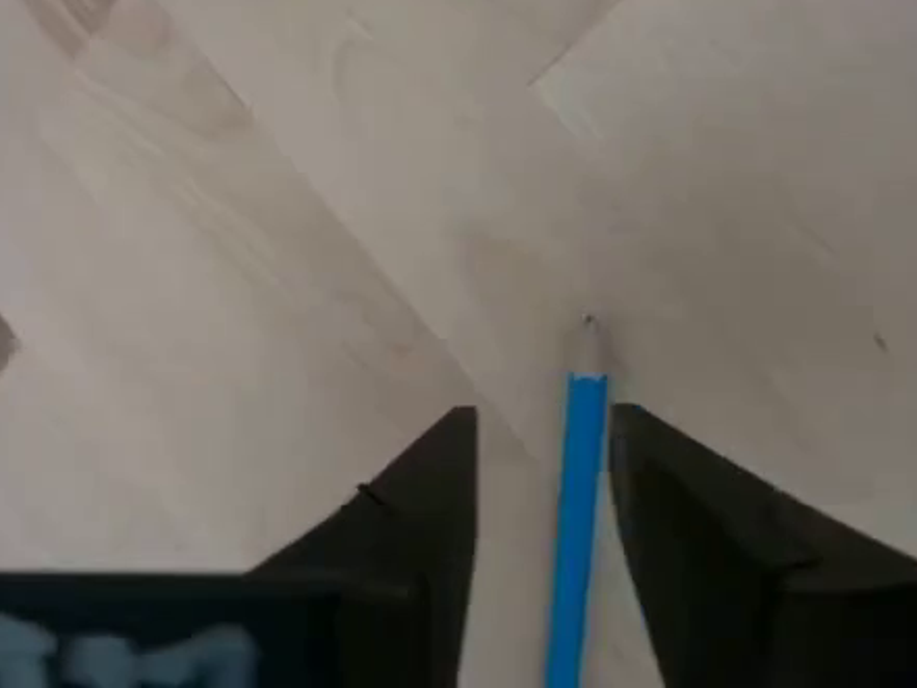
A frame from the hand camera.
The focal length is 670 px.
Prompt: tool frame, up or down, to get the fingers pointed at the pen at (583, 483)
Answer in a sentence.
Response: For pointing at the pen at (583, 483), the required vertical shift in the end effector's frame is down.

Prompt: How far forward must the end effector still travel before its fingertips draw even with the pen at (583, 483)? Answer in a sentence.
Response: Along the tool axis, the pen at (583, 483) sits beyond the tool tip by 1.5 centimeters.

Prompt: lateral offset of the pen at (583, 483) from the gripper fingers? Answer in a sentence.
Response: The horizontal offset in the image from the tool tip to the pen at (583, 483) is 1.0 centimeters to the right.

